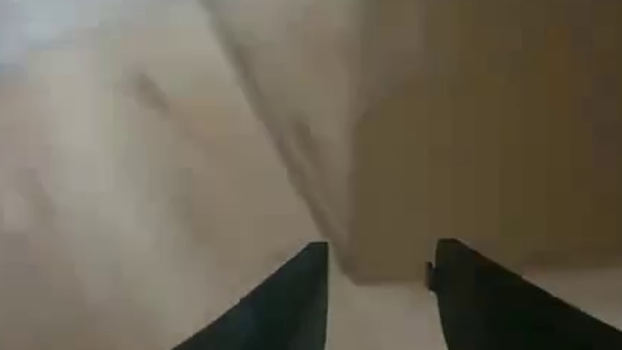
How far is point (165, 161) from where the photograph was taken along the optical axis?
0.250m

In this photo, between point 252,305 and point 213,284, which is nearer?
point 252,305

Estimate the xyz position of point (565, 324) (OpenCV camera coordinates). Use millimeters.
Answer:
(35, 21, 64)

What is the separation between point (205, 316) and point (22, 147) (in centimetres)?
11.7

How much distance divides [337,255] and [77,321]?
13.5 centimetres

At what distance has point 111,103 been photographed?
0.247 meters

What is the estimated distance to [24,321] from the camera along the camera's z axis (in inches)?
8.22

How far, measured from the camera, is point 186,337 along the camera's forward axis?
0.232 metres

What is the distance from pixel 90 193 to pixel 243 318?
0.626 feet

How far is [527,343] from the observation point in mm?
64

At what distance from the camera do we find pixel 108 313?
0.222 m

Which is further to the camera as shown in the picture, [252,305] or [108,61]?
[108,61]

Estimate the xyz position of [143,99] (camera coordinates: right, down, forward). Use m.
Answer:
(-0.088, -0.040, 0.254)

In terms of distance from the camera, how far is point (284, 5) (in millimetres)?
305

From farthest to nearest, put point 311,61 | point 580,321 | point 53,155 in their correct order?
point 311,61
point 53,155
point 580,321

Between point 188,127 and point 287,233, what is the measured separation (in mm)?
79

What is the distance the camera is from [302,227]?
0.890 ft

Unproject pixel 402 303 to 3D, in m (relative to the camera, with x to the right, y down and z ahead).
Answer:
(0.054, 0.076, 0.280)

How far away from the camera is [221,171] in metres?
0.261

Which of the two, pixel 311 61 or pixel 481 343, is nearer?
pixel 481 343

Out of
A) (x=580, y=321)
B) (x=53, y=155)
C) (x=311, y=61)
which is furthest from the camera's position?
(x=311, y=61)

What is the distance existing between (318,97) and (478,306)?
23.1 centimetres

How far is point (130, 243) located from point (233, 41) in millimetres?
129
